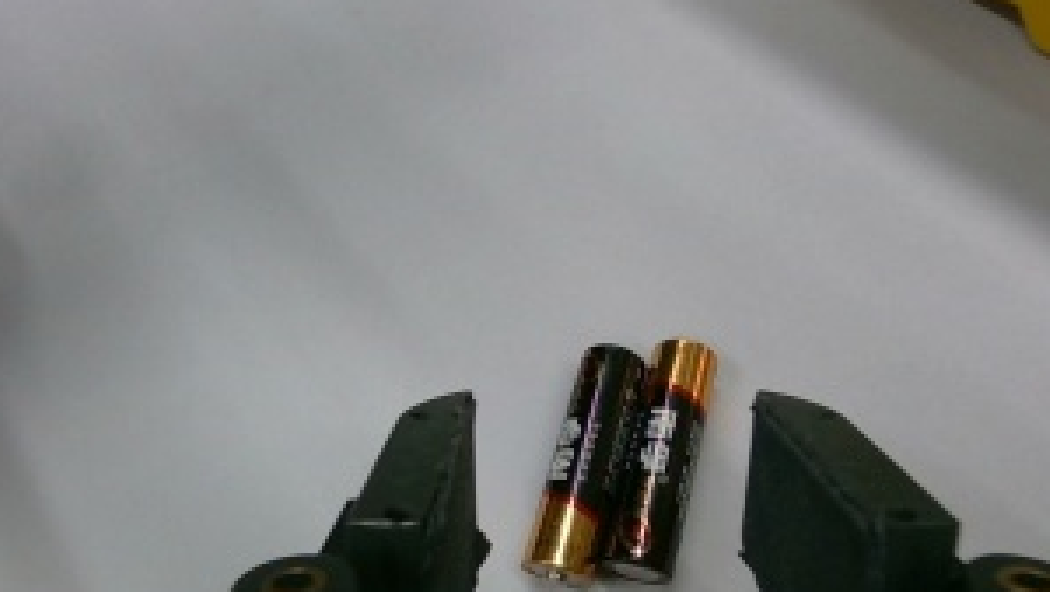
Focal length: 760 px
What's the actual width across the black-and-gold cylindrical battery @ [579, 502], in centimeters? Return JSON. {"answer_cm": 1.4}
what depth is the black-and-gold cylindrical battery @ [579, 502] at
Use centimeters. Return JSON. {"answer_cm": 14.4}
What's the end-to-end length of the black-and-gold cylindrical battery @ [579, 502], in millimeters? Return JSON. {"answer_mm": 49}
